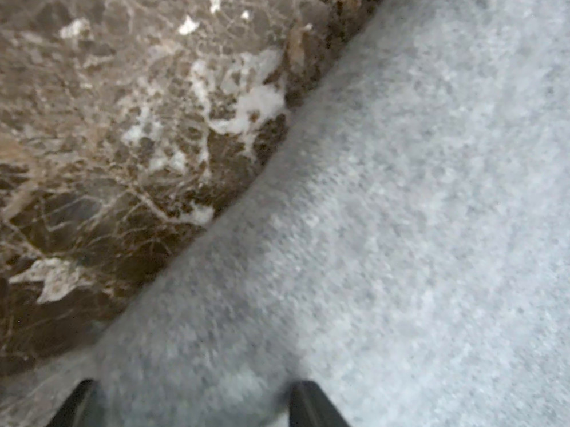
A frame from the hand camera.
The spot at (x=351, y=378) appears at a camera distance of 11.1 cm.
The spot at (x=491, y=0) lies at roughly 11.3 cm from the camera.
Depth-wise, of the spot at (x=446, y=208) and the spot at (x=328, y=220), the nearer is the spot at (x=328, y=220).
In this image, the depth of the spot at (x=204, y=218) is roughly 11.8 cm.
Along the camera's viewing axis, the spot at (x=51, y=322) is 9.5 cm out.
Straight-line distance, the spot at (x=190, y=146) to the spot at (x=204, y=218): 2.3 cm.
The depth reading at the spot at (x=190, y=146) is 10.7 cm.
